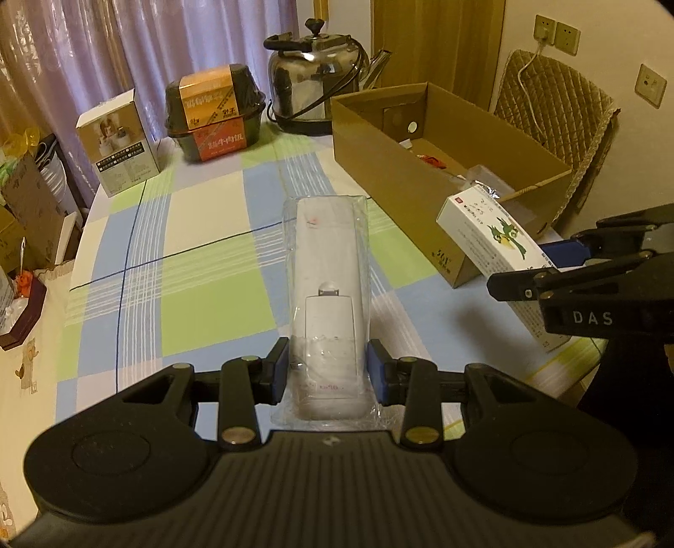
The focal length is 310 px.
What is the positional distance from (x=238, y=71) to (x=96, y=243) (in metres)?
0.412

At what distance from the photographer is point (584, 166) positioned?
1.955ft

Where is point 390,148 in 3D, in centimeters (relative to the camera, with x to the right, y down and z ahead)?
(7.3, -14.9, 36.3)

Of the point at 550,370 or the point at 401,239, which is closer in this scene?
the point at 550,370

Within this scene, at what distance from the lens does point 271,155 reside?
581 millimetres

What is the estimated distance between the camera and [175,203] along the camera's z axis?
0.506 metres

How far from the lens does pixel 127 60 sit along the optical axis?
0.972 meters

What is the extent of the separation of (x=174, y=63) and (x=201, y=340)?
4.812ft

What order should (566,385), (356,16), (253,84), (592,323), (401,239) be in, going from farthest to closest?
(356,16) → (253,84) → (401,239) → (566,385) → (592,323)

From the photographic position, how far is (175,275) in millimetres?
404

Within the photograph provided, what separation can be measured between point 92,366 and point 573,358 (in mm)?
614

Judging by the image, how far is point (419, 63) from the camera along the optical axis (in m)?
0.755

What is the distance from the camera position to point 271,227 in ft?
1.484

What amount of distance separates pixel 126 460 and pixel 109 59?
1.642 m

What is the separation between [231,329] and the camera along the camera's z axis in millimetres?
346

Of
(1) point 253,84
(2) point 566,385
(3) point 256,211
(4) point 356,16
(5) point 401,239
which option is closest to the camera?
(2) point 566,385

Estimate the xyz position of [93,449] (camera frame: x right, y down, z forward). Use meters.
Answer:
(-0.051, 0.038, 0.044)

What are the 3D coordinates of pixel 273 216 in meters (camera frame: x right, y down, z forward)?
(-0.088, -0.080, 0.468)

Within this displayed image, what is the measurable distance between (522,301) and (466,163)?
0.441m

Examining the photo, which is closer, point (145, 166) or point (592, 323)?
point (592, 323)

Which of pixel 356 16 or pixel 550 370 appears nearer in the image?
pixel 550 370

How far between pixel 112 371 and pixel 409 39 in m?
0.991

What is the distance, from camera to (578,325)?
10.6 cm
